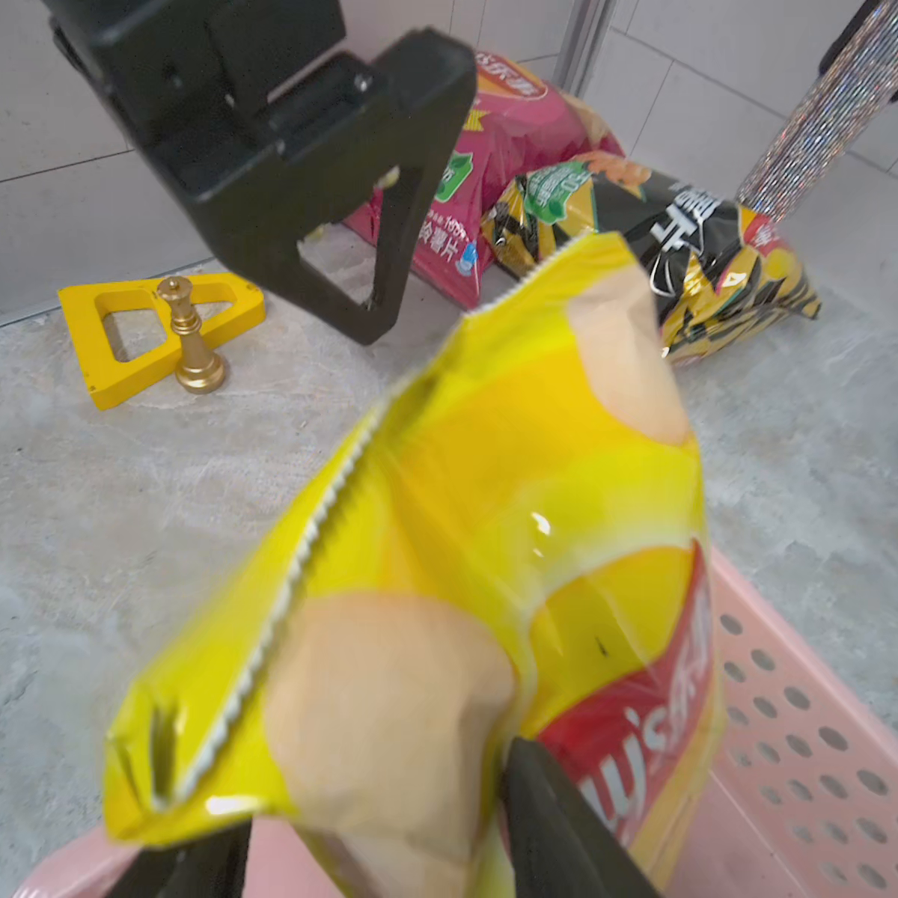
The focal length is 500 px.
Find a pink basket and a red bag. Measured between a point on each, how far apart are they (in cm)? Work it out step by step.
Pink basket: pixel (822, 815), depth: about 19.1 cm
Red bag: pixel (528, 126), depth: about 35.8 cm
Gap in the image plane: about 35.7 cm
Depth gap = 35.8 - 19.1 = 16.7 cm
Distance = sqrt(gap in the image plane^2 + depth gap^2) = sqrt(35.7^2 + 16.7^2) = 39.4 cm
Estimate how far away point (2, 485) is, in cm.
29.4
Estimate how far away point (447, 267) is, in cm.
34.2
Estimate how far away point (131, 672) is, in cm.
24.2
